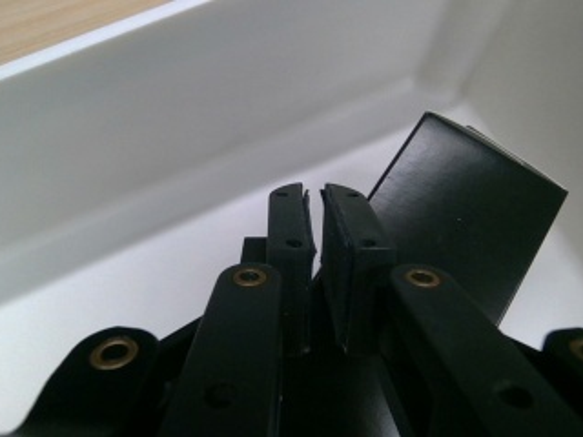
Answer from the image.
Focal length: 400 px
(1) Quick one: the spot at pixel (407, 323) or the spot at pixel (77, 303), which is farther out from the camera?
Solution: The spot at pixel (77, 303), by depth.
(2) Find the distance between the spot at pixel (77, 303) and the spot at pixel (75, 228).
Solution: They're about 3 cm apart.
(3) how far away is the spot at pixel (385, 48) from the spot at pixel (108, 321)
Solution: Roughly 16 cm.
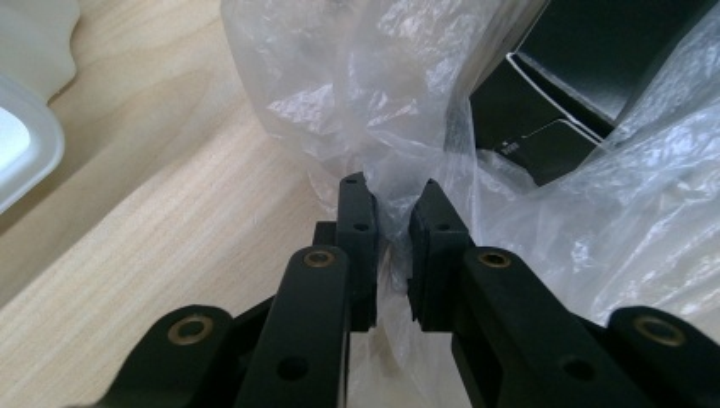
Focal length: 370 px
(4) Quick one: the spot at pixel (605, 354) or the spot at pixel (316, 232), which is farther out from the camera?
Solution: The spot at pixel (316, 232), by depth.
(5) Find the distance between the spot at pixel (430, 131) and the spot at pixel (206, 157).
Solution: They're about 7 cm apart.
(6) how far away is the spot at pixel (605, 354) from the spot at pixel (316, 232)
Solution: Roughly 6 cm.
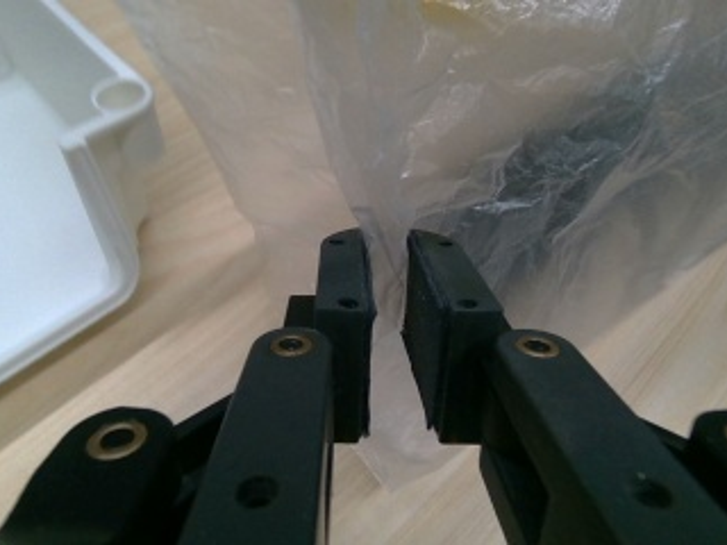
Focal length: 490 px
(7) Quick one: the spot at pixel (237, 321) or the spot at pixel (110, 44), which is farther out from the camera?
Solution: The spot at pixel (110, 44), by depth.
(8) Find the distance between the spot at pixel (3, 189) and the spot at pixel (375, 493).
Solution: They're about 22 cm apart.
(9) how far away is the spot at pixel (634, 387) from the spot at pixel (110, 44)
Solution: Roughly 34 cm.
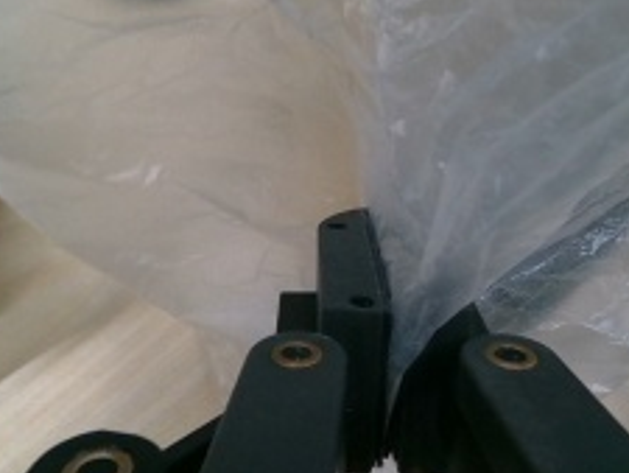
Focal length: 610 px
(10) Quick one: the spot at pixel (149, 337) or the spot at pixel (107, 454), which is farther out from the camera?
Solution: The spot at pixel (149, 337), by depth.
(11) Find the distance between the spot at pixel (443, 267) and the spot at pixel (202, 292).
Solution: They're about 9 cm apart.
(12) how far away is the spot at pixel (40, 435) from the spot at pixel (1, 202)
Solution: Roughly 8 cm.
